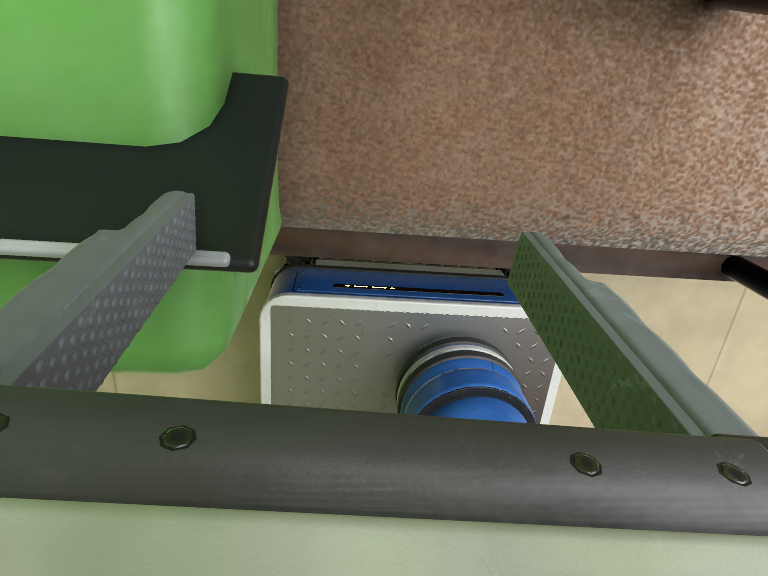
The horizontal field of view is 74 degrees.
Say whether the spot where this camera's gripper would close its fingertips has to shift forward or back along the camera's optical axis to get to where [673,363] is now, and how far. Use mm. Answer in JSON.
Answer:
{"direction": "back", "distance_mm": 79}

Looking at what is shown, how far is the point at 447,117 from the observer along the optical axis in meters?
0.462

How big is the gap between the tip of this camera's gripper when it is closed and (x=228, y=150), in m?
0.087

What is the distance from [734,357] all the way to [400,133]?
1.196 metres

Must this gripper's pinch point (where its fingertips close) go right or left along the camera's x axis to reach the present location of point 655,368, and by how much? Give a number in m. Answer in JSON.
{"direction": "right", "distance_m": 0.076}

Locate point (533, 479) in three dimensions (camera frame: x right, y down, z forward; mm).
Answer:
(21, 27, 72)

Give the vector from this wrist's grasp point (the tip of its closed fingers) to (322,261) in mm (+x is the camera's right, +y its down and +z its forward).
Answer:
(-112, -33, 809)

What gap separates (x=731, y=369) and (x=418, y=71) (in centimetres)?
123.2

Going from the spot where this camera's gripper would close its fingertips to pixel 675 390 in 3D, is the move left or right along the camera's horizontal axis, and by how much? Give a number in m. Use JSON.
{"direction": "right", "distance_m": 0.076}

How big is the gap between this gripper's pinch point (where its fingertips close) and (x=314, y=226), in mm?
336

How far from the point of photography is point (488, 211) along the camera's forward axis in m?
0.508

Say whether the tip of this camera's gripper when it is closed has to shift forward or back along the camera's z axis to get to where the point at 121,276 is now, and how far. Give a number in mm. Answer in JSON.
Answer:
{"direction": "back", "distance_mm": 73}

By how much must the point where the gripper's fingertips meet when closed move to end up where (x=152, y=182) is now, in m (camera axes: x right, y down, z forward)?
(-0.093, -0.028, 0.020)

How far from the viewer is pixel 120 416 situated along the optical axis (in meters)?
0.072

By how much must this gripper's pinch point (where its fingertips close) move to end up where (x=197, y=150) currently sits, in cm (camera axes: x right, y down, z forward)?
(-7.8, -4.6, 3.4)

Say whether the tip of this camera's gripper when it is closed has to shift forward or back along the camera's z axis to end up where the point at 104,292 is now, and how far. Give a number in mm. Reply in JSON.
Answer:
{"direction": "back", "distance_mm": 83}

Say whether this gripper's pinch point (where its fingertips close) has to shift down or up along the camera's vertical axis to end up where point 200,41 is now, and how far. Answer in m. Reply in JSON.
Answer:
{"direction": "up", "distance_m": 0.094}

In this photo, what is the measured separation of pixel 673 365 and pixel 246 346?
1.117 meters

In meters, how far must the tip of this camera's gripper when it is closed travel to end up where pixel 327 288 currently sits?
0.668

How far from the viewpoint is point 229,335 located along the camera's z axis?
31.2cm
